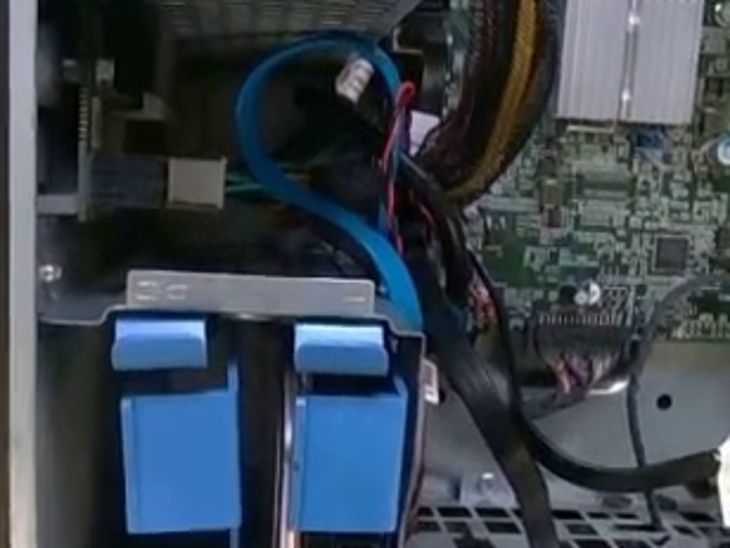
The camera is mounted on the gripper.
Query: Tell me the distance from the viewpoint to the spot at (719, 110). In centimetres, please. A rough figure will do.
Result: 31
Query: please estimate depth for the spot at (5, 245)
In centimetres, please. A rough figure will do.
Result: 15
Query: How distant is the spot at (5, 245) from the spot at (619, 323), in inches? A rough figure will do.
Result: 9
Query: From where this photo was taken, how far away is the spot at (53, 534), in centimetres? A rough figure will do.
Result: 18
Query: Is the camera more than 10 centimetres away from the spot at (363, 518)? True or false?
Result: True.
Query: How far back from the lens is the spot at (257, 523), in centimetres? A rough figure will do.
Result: 19
